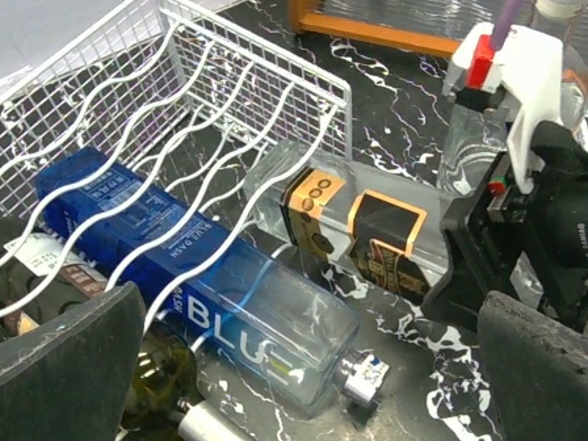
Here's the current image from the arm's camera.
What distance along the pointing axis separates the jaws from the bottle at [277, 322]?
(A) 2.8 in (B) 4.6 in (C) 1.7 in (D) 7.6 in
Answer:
(B)
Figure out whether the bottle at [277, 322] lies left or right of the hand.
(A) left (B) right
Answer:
(A)
